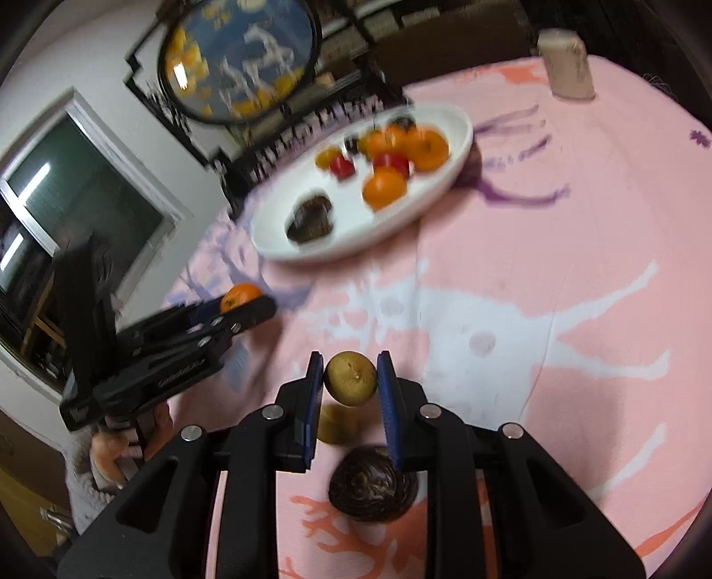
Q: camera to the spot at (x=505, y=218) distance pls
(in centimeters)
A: It's 15.9 centimeters away.
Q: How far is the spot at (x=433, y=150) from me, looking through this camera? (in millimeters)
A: Depth: 198 millimeters.
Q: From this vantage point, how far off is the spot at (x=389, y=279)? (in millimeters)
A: Its depth is about 185 millimeters.
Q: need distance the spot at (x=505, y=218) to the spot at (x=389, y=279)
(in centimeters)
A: Roughly 9.2 centimeters.
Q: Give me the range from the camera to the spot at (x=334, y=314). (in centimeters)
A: Depth: 19.4 centimeters.
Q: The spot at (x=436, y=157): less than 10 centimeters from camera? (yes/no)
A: no
